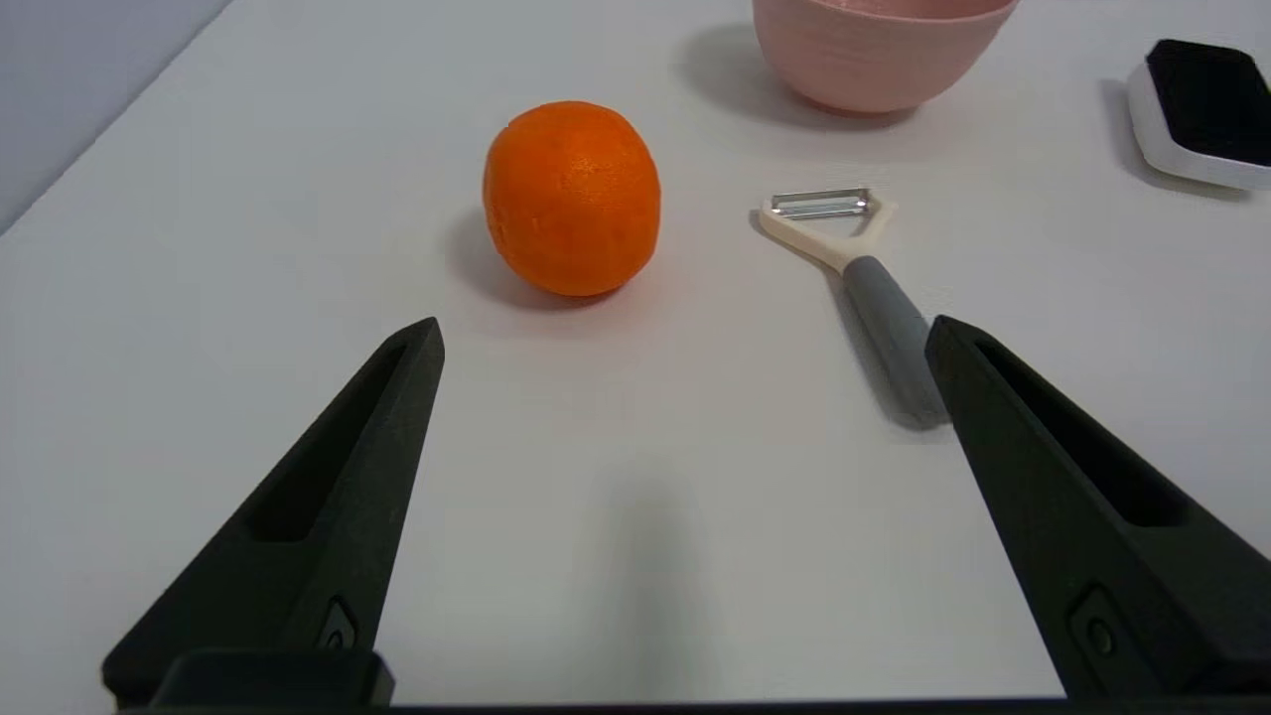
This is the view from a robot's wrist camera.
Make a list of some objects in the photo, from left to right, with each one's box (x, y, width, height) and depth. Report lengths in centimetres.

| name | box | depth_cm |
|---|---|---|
| orange fruit | [483, 101, 177, 196] | 23.6 |
| pink bowl | [753, 0, 265, 113] | 33.4 |
| black and white eraser | [1127, 40, 144, 150] | 35.5 |

